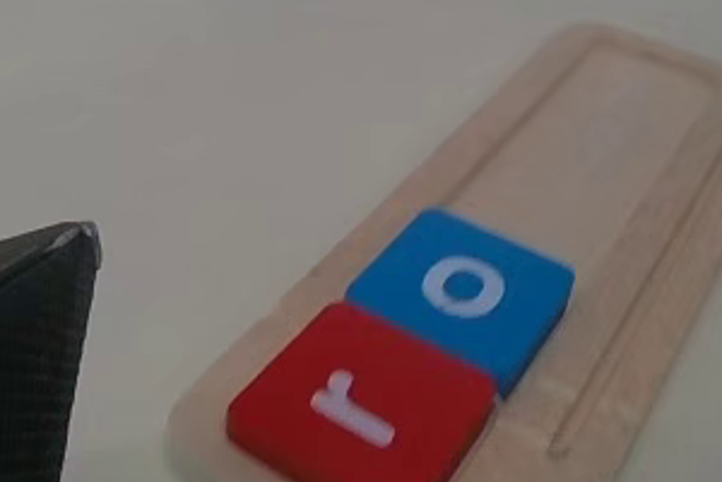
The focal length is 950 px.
Is the blue block at (470, 292) to the right of the wooden tray at (619, 155) or to the left of it, in the image? Answer: left
Looking at this image, is the red block at (369, 415) placed to the right or the left of the wooden tray at (619, 155)? Answer: left
Toward the wooden tray at (619, 155) in the image: is the blue block at (470, 292) moved up or down? Answer: up
Up or down in the image: which way must the blue block at (470, 292) move to reach the red block at (369, 415)? Answer: down
Against the wooden tray at (619, 155) as a reference, what is the depth of the red block at (369, 415) relative to the camera? Answer farther or closer. Answer: closer
